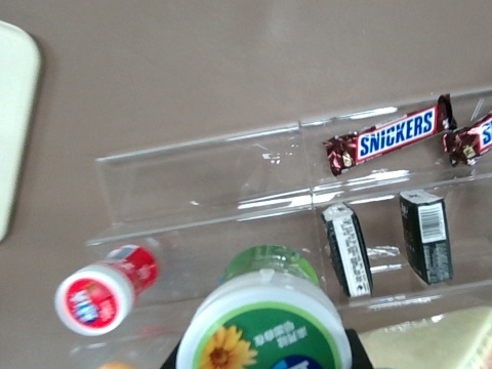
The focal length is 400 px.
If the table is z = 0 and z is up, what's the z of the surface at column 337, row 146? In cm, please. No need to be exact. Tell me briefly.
Its height is 4 centimeters.
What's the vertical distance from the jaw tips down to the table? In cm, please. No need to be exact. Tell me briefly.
I'd estimate 32 centimeters.
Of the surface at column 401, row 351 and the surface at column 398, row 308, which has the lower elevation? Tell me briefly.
The surface at column 398, row 308 is lower.
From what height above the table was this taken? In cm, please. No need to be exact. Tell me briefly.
The camera is at 46 centimeters.
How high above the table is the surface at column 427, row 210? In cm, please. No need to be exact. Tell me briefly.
It's 14 centimeters up.
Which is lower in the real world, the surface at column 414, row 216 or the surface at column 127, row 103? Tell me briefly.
The surface at column 127, row 103 is lower.
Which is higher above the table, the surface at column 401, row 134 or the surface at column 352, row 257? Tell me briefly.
It's the surface at column 352, row 257.
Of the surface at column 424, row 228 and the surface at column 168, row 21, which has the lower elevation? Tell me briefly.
It's the surface at column 168, row 21.
